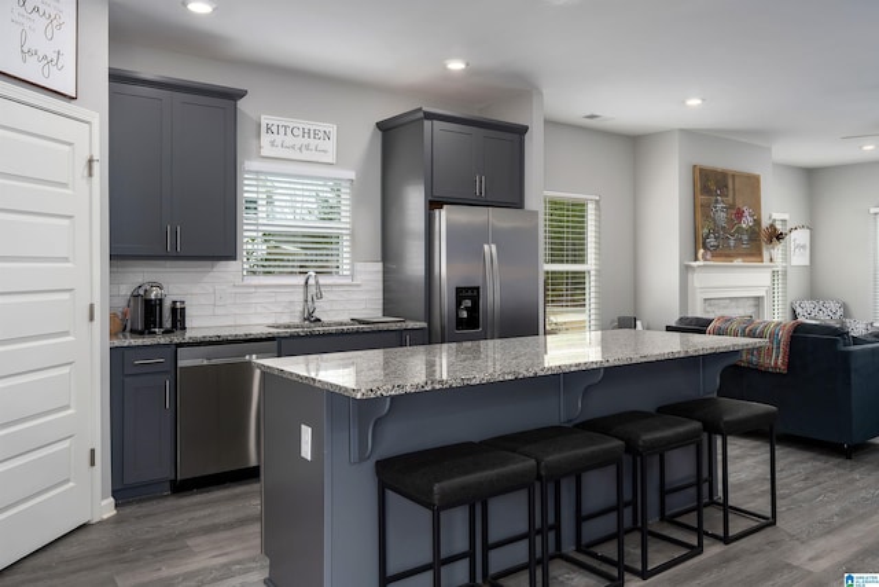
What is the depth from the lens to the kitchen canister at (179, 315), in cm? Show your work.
Edges: (177, 299), (178, 331)
Physical size across the line of sight: about 19.6 cm
Apparent size = sqrt((178 - 177)^2 + (331 - 299)^2) = 32 px
Focal length: about 680 px
Distance from the camera = focal length * physical size / apparent size = 680 * 19.6 / 32 = 416.5 cm
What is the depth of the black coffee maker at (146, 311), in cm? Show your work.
Edges: (147, 281), (147, 334)
Physical size across the line of sight: about 31.2 cm
Apparent size = 334 - 281 = 53 px
Distance from the camera = focal length * physical size / apparent size = 680 * 31.2 / 53 = 400.3 cm
